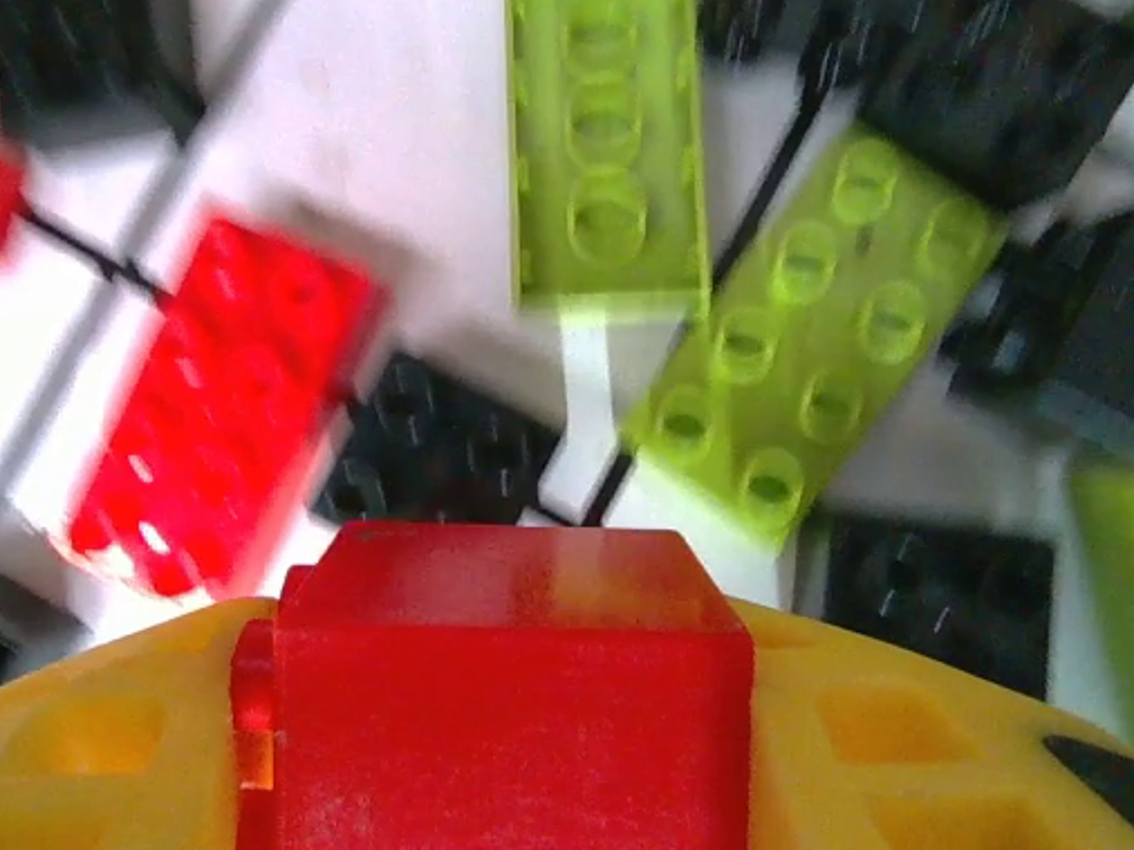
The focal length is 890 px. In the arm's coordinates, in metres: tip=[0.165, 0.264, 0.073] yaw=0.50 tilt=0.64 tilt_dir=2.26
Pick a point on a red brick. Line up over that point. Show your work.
Red brick: at (496, 738)
Spot straight below the gripper: (480, 648)
Offset right in the picture ≈ 0.004 m
Offset up in the picture ≈ -0.001 m
Picture right, in the arm's axes = (cos(yaw), sin(yaw)) = (cos(0.50), sin(0.50)) = (0.878, 0.479)
Picture up, in the arm's axes = (-sin(yaw), cos(yaw)) = (-0.479, 0.878)
Move = offset right × picture right + offset up × picture up = 0.004 × (0.878, 0.479) + (-0.001) × (-0.479, 0.878) = (0.004, 0.001) m
Goal = tip + move = (0.165, 0.264) + (0.004, 0.001) = (0.169, 0.265) m
Length of the move = √(0.004² + 0.001²) = 0.004 m
Lined up before moving (within 0.02 m)? 0.004 < 0.02, so yes
